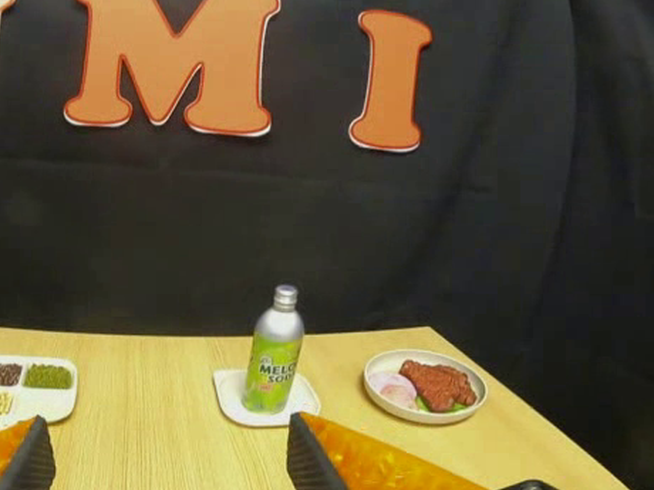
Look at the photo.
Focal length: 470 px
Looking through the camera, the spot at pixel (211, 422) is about 21 inches away.
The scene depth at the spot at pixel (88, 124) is 26 inches.
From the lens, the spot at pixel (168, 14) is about 26 inches away.
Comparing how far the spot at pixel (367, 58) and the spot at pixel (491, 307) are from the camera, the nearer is the spot at pixel (367, 58).
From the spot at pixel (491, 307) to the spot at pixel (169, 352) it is 29 inches.
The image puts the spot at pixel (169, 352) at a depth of 27 inches.
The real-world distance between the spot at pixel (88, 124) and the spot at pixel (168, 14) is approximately 10 inches.
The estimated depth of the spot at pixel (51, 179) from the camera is 27 inches.
